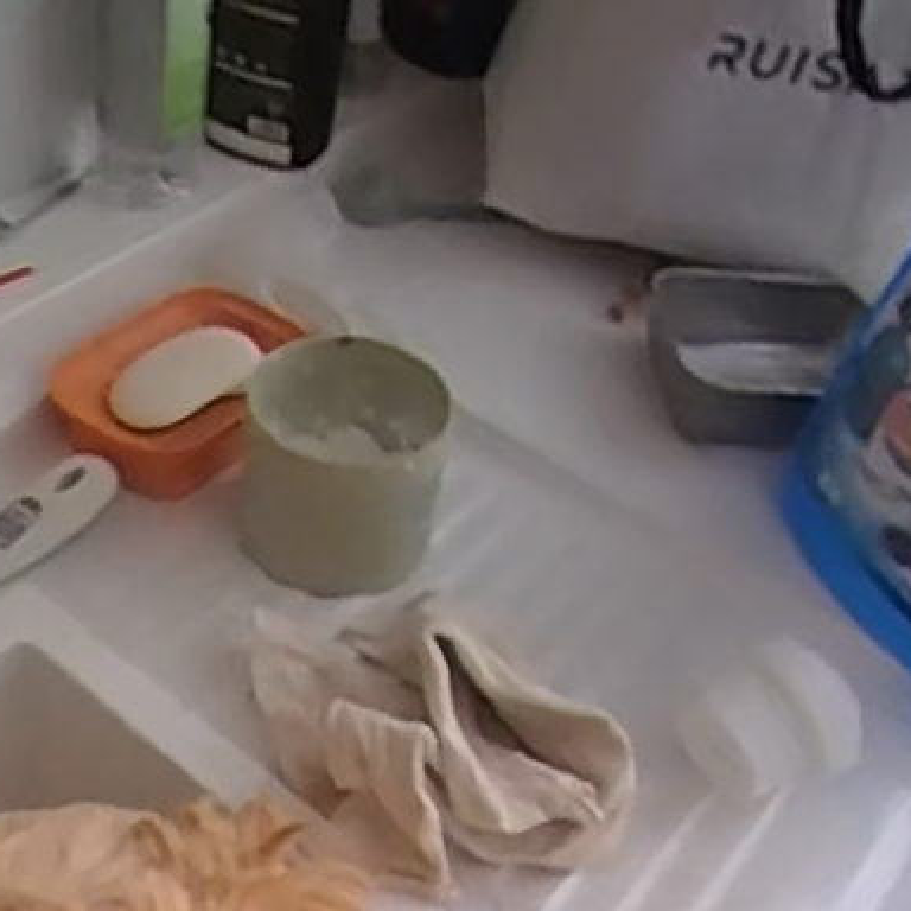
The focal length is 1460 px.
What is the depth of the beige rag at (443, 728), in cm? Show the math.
Edges: (252, 612), (612, 847)
Real size ≈ 17.4 cm
Size in pixels = sqrt((612 - 252)^2 + (847 - 612)^2) = 430 px
Depth = focal length * real size / size in pixels = 1460 * 17.4 / 430 = 59.1 cm
